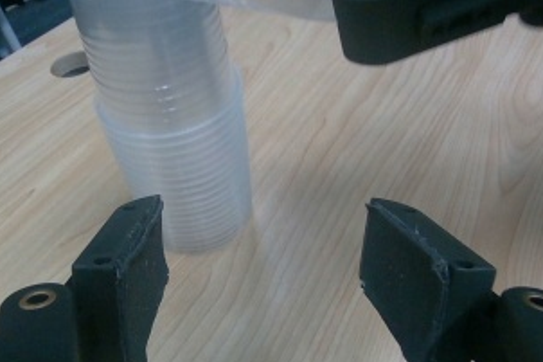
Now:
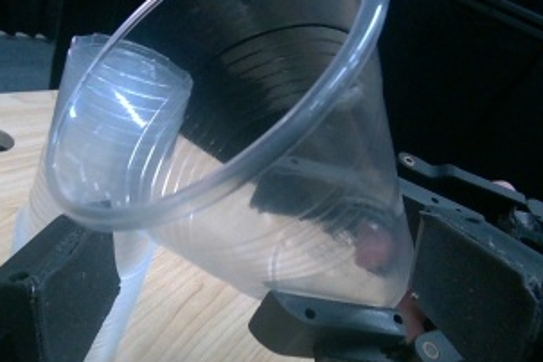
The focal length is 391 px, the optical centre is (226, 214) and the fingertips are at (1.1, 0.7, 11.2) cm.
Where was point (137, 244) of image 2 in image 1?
[218, 68]
